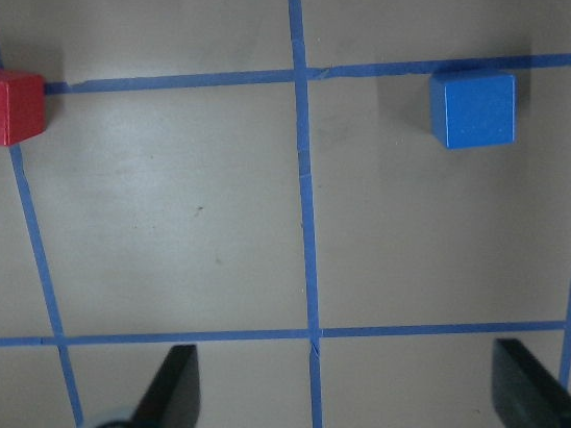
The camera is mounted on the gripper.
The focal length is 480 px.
What's the lateral misalignment of the red block at (6, 97) relative to the jaws?
A) 23.2 centimeters left B) 23.2 centimeters right
A)
What's the lateral misalignment of the blue block at (474, 102) relative to the jaws?
A) 10.5 centimeters right B) 10.5 centimeters left
A)
How far does the TCP still need to travel forward to reach the level of the red block at (6, 97)?
A) 19.9 centimeters B) 88.2 centimeters C) 9.5 centimeters D) 42.0 centimeters
A)
